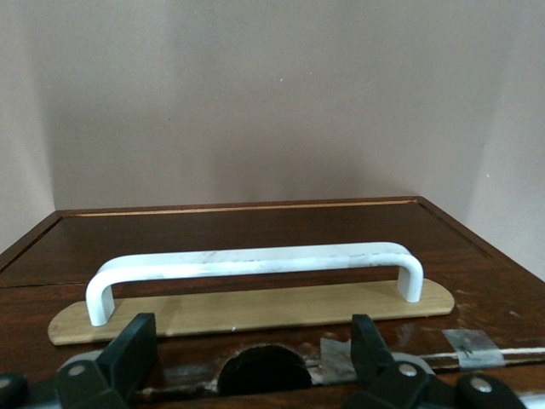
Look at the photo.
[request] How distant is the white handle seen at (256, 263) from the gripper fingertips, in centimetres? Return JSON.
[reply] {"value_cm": 4}
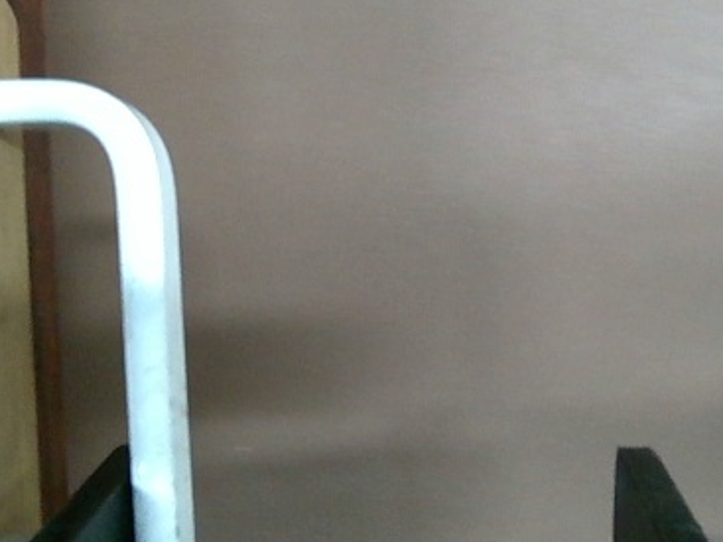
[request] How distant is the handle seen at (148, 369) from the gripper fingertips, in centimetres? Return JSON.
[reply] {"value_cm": 6}
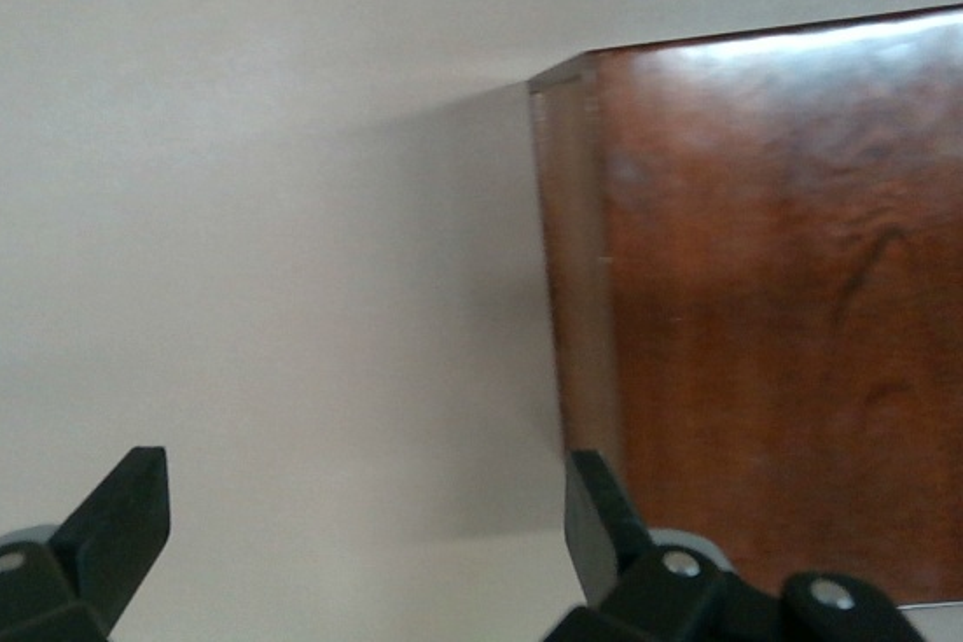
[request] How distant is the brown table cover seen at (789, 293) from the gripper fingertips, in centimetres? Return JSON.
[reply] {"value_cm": 31}
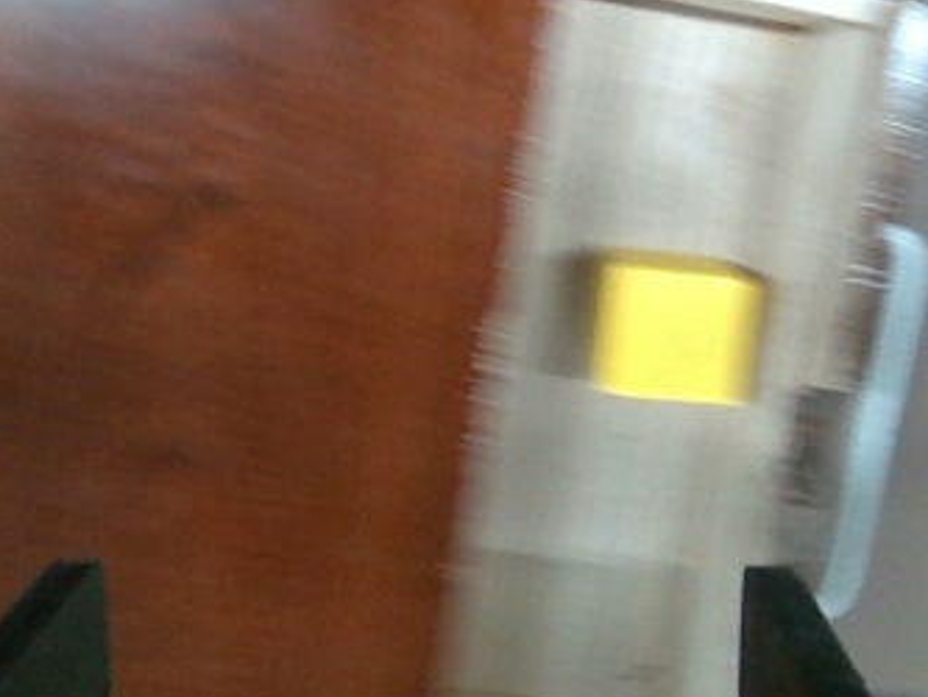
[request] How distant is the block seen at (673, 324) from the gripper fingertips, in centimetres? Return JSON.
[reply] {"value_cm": 26}
